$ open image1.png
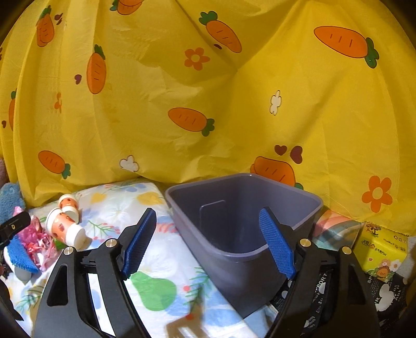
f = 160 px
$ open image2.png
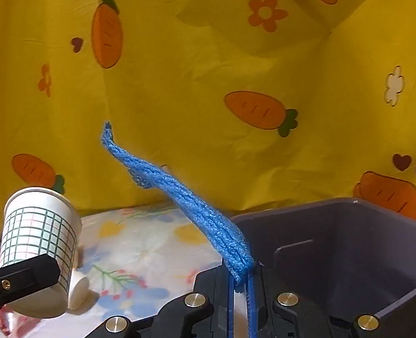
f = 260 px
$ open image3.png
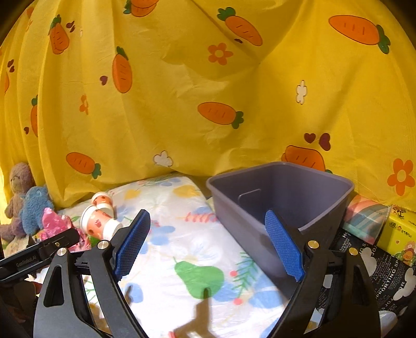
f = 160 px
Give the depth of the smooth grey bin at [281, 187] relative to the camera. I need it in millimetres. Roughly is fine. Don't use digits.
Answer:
three hundred ninety-eight millimetres
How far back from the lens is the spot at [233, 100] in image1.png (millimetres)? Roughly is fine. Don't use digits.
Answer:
five hundred twenty-nine millimetres
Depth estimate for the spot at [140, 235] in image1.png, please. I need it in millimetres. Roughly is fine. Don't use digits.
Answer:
eighty-one millimetres
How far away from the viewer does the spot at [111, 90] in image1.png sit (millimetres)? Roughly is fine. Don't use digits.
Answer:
three hundred seventy-five millimetres
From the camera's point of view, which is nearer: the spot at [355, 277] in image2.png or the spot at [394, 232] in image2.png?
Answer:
the spot at [394, 232] in image2.png
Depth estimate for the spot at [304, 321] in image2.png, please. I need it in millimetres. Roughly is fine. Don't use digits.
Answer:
sixty-two millimetres
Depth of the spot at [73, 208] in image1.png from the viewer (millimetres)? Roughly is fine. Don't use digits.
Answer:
three hundred three millimetres
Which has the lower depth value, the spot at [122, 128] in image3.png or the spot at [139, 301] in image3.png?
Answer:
the spot at [139, 301] in image3.png
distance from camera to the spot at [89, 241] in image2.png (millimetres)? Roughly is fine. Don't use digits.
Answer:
four hundred sixty-two millimetres
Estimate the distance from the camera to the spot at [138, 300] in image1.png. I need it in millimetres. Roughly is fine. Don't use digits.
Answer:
one hundred fifty-two millimetres
